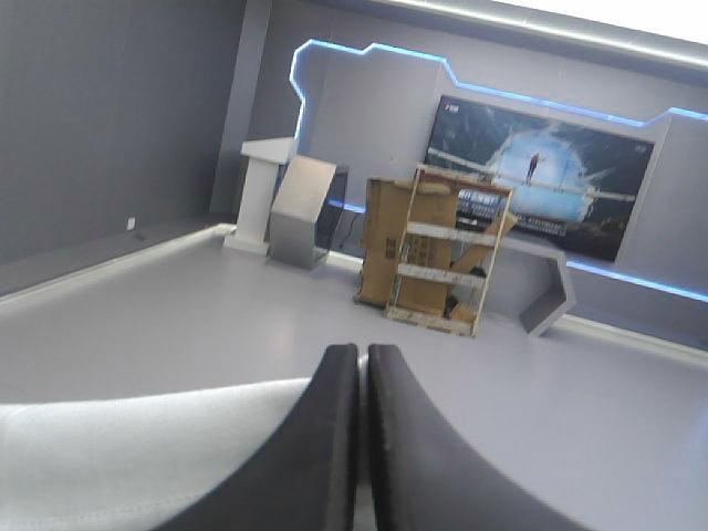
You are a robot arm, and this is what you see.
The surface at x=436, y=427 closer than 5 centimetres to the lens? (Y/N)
N
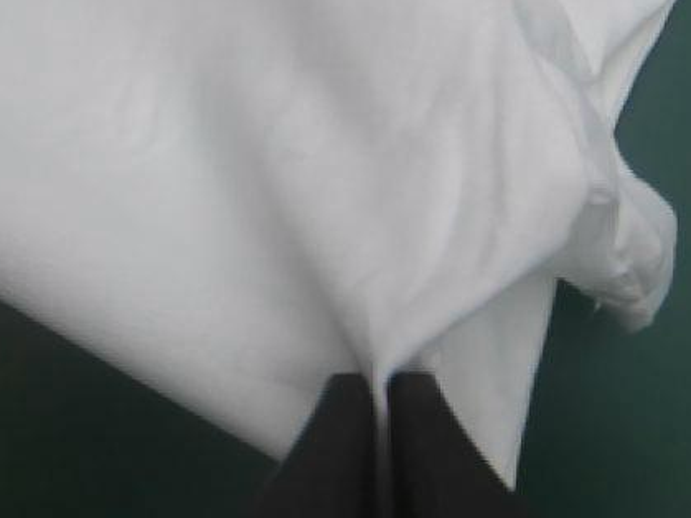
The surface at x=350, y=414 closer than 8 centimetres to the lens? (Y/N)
N
